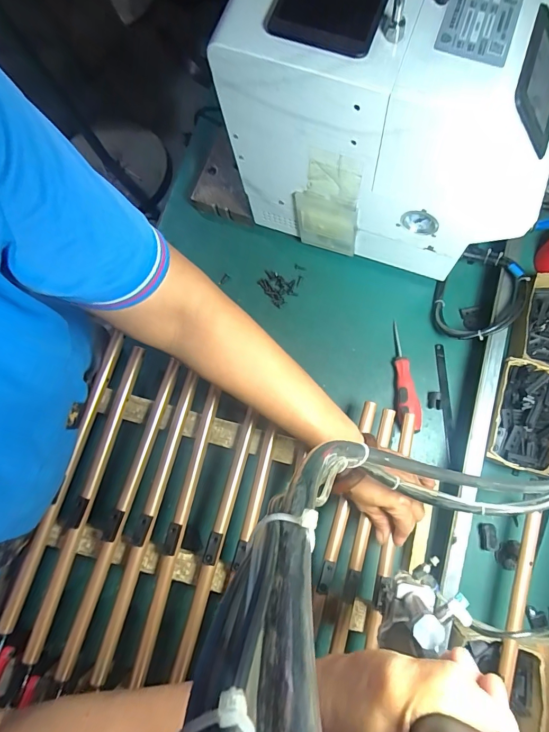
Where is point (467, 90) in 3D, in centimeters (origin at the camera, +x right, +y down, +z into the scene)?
(16.7, -23.4, 32.3)

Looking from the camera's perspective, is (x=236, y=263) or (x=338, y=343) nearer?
(x=338, y=343)

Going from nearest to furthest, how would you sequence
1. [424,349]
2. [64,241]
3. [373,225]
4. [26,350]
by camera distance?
[64,241] → [26,350] → [373,225] → [424,349]

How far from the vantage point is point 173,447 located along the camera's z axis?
52.8cm

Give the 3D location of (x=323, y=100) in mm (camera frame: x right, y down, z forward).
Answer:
(48, -237, 357)

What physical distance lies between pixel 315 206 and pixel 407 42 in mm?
201

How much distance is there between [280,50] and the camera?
0.346 m

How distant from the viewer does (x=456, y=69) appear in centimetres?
32.5

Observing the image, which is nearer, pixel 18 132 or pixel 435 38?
pixel 18 132

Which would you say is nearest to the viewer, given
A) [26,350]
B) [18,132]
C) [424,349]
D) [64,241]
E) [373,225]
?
[18,132]

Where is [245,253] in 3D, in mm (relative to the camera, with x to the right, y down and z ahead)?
(-37, -176, 635)

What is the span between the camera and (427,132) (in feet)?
1.139

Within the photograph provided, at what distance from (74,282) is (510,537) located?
1.842 ft

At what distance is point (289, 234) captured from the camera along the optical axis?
24.06 inches

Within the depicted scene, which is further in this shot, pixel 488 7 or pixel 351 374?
pixel 351 374

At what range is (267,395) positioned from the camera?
38.7 cm

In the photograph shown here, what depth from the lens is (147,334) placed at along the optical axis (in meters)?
0.359

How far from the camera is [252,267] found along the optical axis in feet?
2.049

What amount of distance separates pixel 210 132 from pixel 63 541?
67.7 cm

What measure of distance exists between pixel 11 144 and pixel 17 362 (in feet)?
0.467

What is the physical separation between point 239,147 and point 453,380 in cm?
41.0

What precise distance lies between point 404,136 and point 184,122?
5.974 feet

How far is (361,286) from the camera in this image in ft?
1.940
